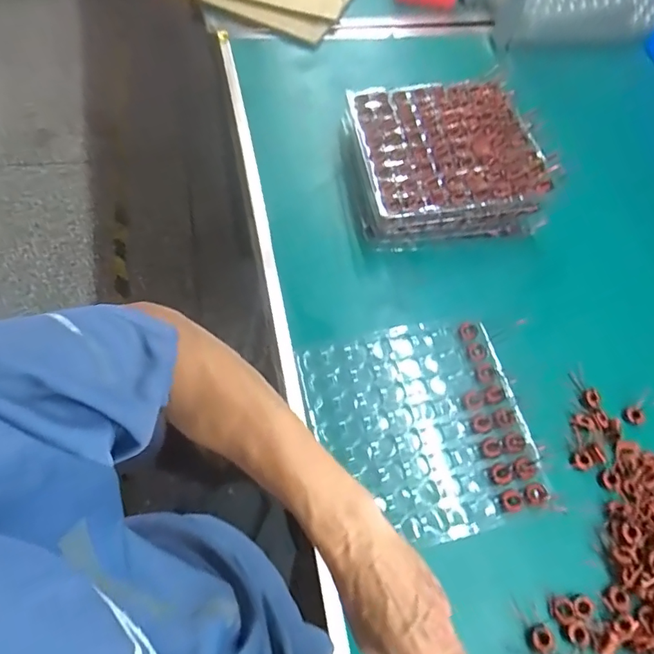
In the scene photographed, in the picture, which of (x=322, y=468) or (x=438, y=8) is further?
(x=438, y=8)

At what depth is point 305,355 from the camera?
2.187ft

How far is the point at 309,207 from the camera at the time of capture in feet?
2.71

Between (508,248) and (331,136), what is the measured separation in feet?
1.25

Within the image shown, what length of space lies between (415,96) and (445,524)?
0.69 meters

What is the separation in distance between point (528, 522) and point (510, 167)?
1.715ft

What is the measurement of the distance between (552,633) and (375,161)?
678mm

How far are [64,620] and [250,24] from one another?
112.7 cm

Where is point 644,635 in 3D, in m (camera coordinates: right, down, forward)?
(0.360, 0.350, 0.543)

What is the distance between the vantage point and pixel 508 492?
2.007 feet

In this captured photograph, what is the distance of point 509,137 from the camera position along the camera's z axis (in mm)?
786

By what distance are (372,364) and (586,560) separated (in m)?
0.35

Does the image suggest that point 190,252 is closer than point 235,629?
No

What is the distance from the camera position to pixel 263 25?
1026 mm

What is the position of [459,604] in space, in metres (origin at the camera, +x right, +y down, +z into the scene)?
(0.153, 0.319, 0.549)

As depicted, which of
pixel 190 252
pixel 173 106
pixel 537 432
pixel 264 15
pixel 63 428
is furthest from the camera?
pixel 173 106

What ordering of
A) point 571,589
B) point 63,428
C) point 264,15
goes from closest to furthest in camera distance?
1. point 63,428
2. point 571,589
3. point 264,15

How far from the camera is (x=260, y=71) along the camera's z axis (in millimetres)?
942

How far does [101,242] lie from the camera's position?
1.49 m

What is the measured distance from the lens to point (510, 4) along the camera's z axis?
106.4 centimetres

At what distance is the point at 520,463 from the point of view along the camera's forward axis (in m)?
0.62

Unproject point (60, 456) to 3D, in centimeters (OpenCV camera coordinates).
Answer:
(-13.6, 6.6, 24.5)

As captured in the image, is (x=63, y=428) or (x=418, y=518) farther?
(x=418, y=518)
